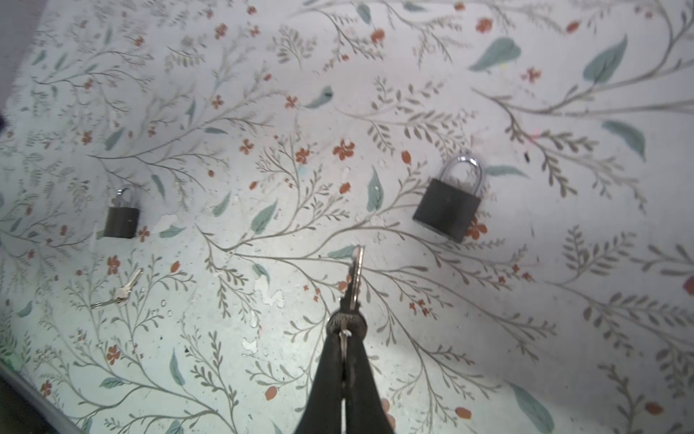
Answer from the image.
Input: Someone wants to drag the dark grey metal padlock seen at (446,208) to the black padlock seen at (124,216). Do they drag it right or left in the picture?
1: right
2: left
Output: 2
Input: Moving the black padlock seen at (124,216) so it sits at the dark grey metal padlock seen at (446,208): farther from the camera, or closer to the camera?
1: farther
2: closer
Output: 2
